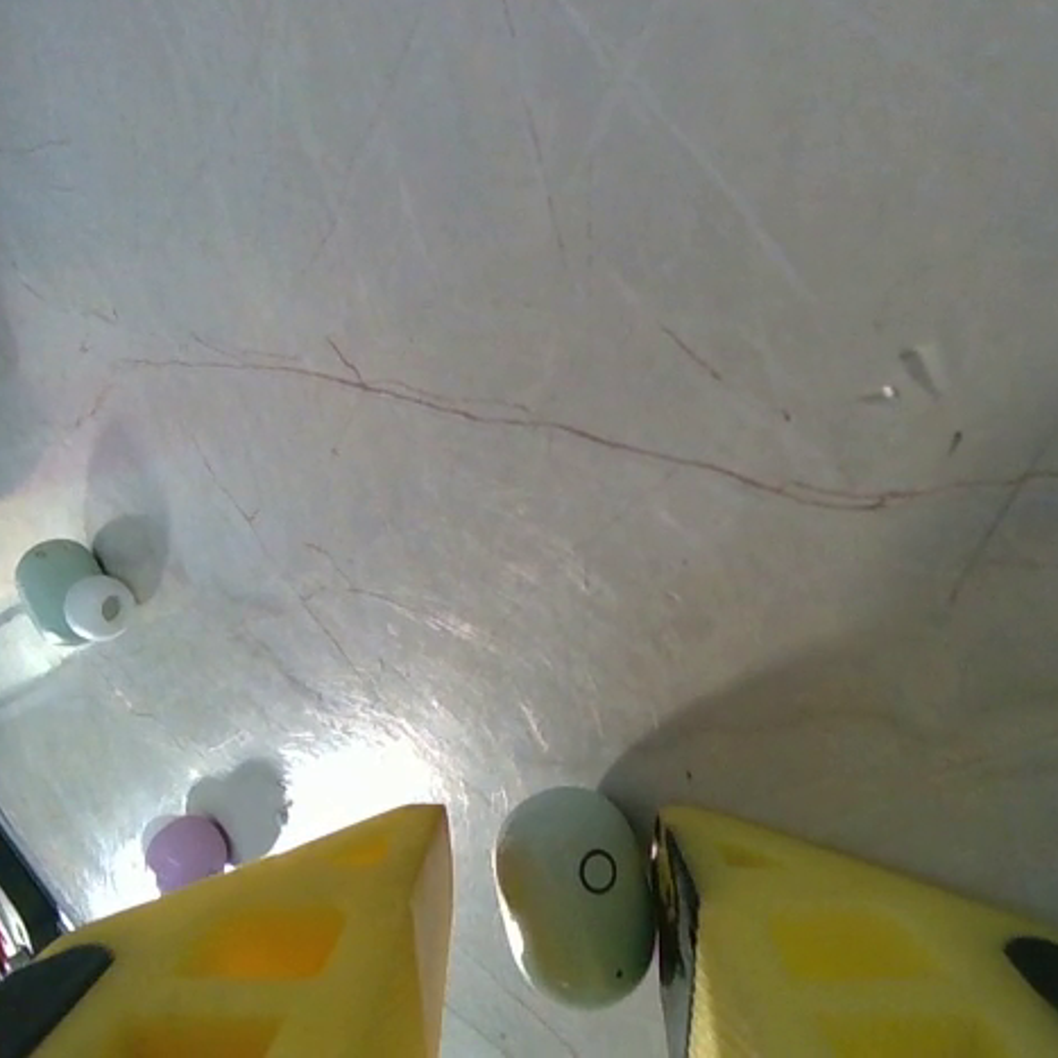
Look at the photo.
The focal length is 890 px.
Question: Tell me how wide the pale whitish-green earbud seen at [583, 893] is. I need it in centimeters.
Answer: 1.5 cm

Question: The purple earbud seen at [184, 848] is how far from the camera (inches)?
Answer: 7.0 in

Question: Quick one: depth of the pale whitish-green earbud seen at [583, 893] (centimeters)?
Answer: 8.7 cm

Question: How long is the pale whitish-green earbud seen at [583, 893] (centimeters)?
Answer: 2.2 cm

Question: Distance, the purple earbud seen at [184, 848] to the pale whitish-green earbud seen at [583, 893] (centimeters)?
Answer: 12.0 cm

